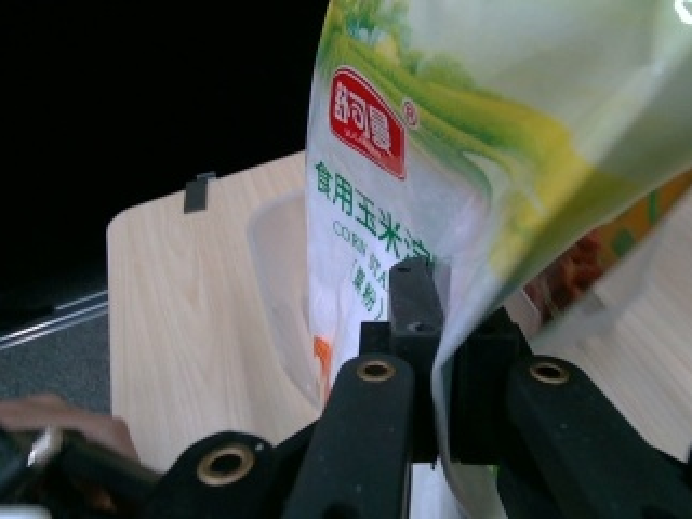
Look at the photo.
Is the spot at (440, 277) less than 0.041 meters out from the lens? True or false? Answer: false
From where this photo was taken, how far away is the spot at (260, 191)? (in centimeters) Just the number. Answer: 47.0
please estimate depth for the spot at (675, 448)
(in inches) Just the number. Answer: 10.3
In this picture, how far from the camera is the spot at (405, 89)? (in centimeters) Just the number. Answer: 9.5
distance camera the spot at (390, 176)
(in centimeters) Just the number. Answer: 11.4
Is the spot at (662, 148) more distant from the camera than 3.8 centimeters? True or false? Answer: true
